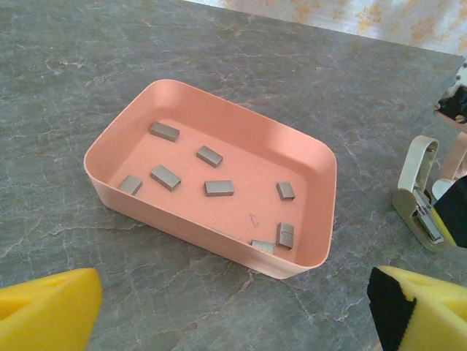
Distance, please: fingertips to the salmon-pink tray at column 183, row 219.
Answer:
Around 9.5 centimeters
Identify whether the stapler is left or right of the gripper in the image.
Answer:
Right
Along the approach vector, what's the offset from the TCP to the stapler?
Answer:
Around 18.7 centimeters
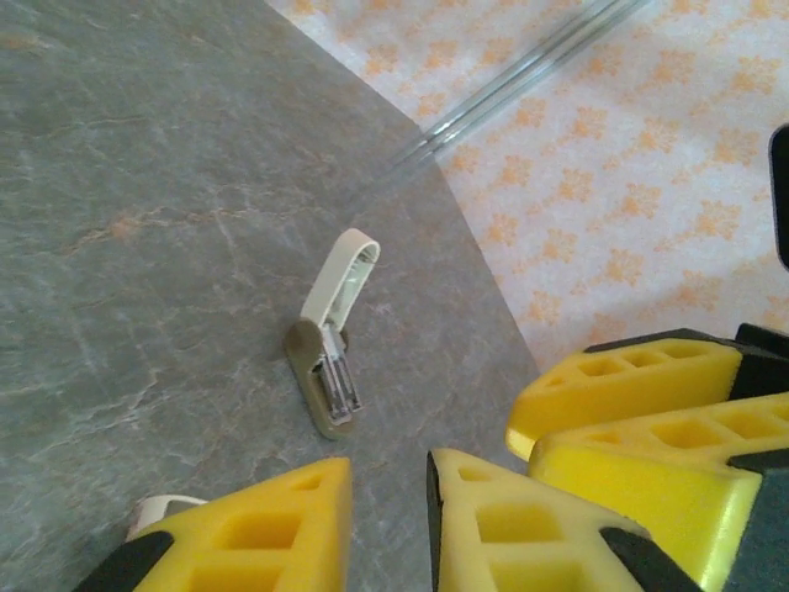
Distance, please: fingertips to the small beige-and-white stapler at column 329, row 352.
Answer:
Around 17.7 centimeters
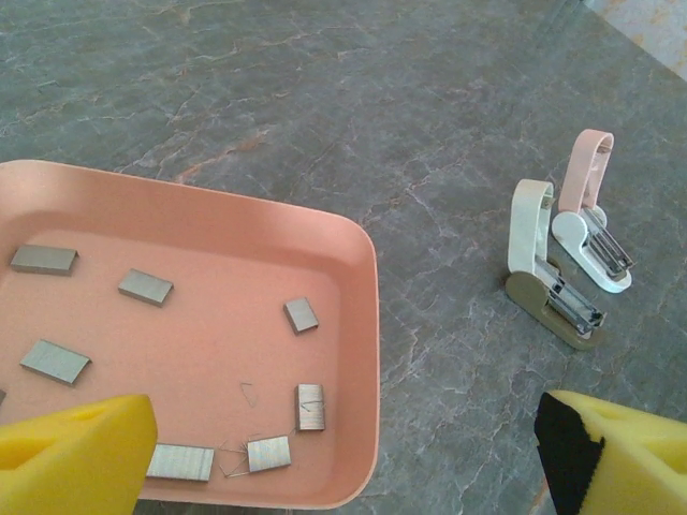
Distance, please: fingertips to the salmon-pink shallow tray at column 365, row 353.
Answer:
Around 10.1 centimeters
